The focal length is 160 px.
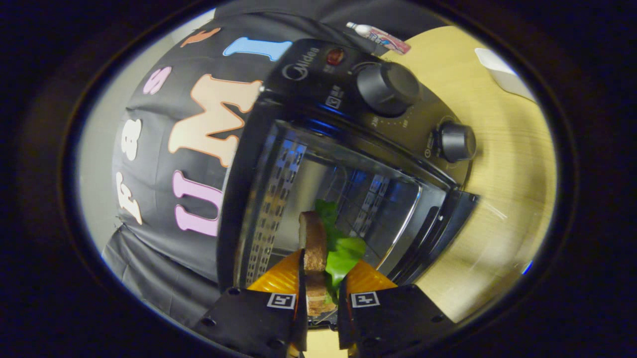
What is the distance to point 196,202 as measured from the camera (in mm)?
474

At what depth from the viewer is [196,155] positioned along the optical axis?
0.434 meters

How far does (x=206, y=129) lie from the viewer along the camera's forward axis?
0.422 m

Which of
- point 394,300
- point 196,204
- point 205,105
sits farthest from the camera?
point 196,204

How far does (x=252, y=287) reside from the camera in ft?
0.228

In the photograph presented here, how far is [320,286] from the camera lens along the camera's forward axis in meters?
0.095

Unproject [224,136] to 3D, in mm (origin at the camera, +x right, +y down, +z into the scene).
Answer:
(-324, -185, 450)

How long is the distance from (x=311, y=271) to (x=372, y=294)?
5.0 centimetres

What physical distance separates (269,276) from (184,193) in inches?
23.88

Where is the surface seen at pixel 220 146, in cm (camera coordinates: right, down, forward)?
(-33.8, -14.9, 45.4)

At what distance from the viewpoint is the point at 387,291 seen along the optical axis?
61 mm

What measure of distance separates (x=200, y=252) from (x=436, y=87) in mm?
985

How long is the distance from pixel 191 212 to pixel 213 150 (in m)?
0.295

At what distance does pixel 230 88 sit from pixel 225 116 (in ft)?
0.436

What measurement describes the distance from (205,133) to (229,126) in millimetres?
96

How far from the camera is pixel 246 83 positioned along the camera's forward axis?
1.393 feet

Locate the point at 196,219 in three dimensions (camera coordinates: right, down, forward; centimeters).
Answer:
(-49.4, 15.1, 48.7)

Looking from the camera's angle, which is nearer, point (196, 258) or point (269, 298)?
point (269, 298)

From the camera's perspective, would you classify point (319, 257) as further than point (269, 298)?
Yes

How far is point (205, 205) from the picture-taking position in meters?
0.487

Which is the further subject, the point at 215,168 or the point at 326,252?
the point at 215,168

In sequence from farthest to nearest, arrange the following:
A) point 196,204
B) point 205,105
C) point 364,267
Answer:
point 196,204 → point 205,105 → point 364,267

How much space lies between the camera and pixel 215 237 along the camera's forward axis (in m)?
0.523
